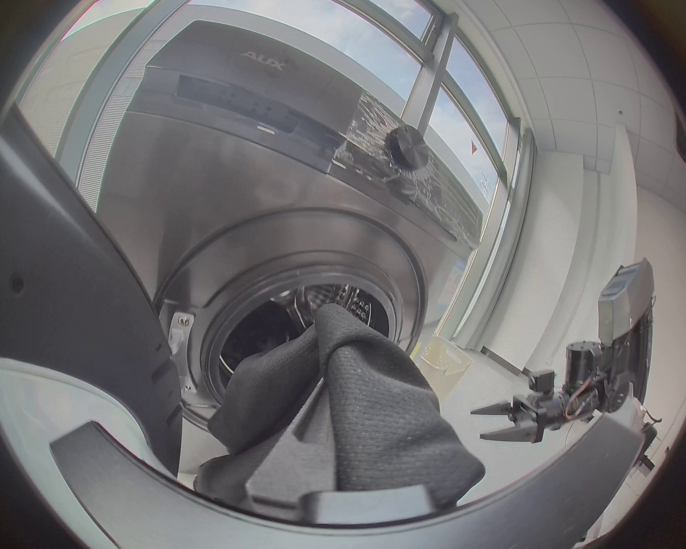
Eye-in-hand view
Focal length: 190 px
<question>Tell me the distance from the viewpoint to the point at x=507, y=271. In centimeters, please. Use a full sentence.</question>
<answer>The point at x=507, y=271 has a depth from the camera of 161.2 centimeters.</answer>
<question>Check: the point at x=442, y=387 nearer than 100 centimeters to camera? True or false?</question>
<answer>True</answer>
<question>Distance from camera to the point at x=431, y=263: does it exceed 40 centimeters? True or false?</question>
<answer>False</answer>
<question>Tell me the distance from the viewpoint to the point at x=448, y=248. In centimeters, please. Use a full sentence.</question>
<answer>Along the camera's viewing axis, the point at x=448, y=248 is 30.8 centimeters out.</answer>
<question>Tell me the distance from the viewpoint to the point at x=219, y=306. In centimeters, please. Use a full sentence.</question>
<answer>From the lens, the point at x=219, y=306 is about 17.3 centimeters away.</answer>
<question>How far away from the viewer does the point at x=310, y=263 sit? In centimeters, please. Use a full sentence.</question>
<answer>From the lens, the point at x=310, y=263 is about 20.8 centimeters away.</answer>
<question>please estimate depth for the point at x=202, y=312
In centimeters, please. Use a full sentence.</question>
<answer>The range from the camera to the point at x=202, y=312 is 16.6 centimeters.</answer>
